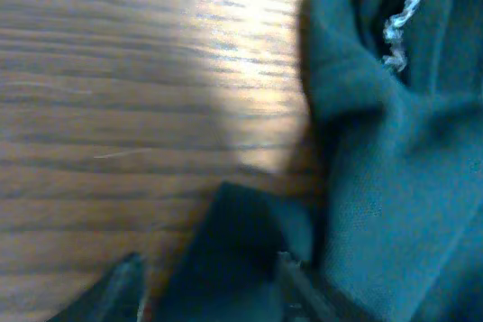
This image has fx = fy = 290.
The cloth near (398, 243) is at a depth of 4 in.
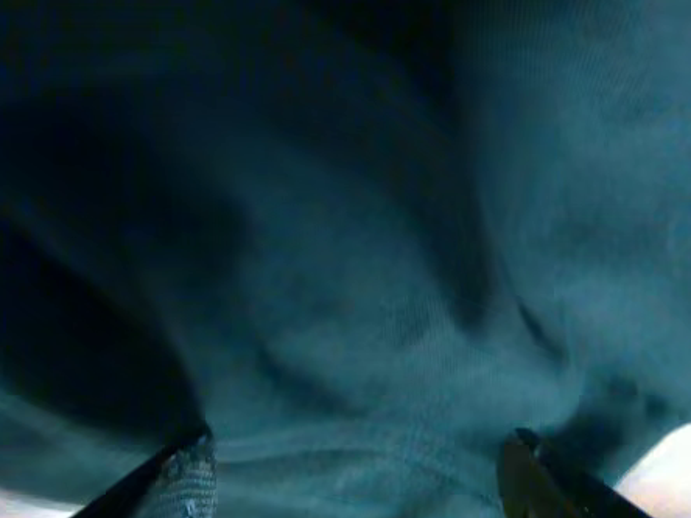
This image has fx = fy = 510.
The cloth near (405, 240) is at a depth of 5 in.
